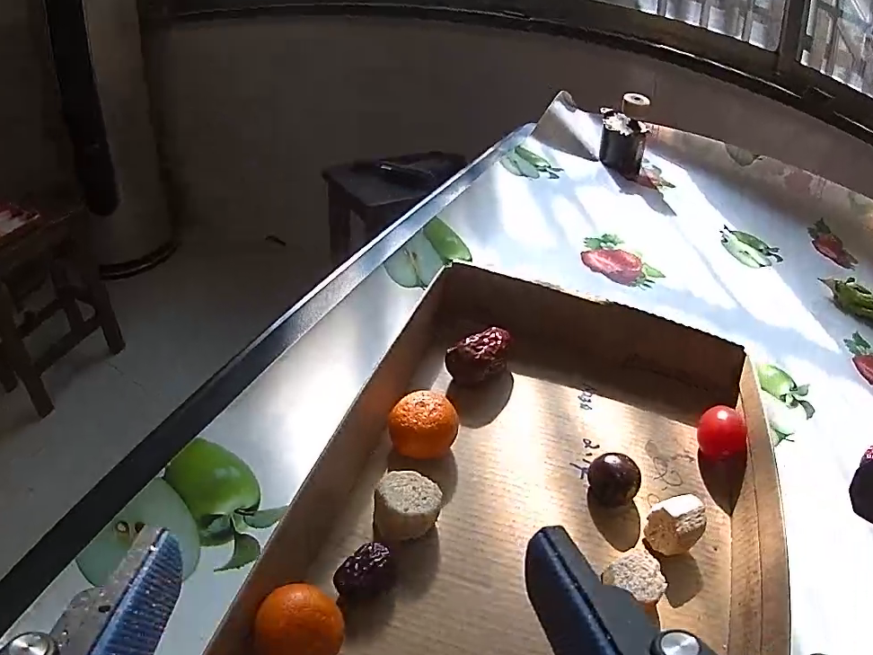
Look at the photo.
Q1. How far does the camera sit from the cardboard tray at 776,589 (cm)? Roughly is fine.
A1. around 17 cm

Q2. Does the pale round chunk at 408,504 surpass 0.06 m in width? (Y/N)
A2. N

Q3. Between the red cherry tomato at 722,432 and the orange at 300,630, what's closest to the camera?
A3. the orange

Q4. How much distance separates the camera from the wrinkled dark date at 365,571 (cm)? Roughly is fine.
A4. around 21 cm

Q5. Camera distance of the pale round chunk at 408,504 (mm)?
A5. around 225 mm

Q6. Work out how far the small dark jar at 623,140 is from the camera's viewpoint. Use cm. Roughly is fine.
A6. around 55 cm

